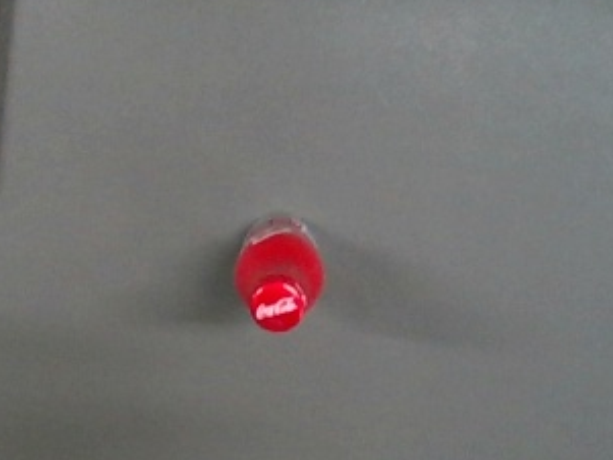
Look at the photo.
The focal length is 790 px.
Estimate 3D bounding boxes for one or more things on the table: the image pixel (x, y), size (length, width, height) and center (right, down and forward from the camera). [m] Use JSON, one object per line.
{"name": "red Coca-Cola bottle", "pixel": [280, 273], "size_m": [0.045, 0.041, 0.179], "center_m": [-0.017, 0.018, 0.471]}

